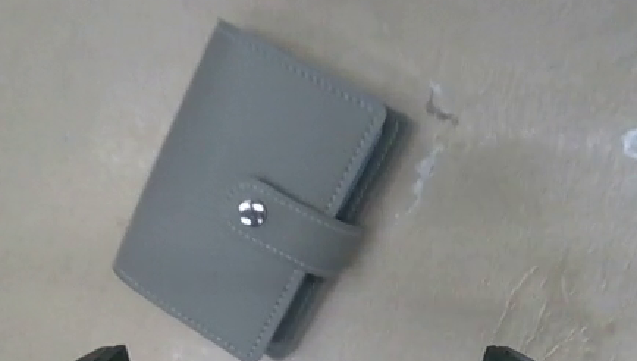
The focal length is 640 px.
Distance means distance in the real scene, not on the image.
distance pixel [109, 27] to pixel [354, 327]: 155 mm.
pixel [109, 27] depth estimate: 265 mm.
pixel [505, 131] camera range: 223 mm.
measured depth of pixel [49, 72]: 273 mm.
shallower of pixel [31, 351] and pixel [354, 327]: Pixel [354, 327].
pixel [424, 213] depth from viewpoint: 231 mm.
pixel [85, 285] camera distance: 270 mm.
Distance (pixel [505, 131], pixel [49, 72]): 187 mm.
